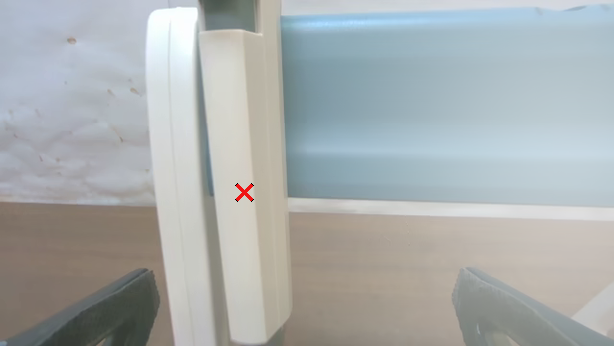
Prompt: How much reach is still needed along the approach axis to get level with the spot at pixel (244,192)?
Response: ~0.5 inches

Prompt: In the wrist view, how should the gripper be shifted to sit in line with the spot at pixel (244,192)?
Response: left: 0.8 inches, up: 0.8 inches

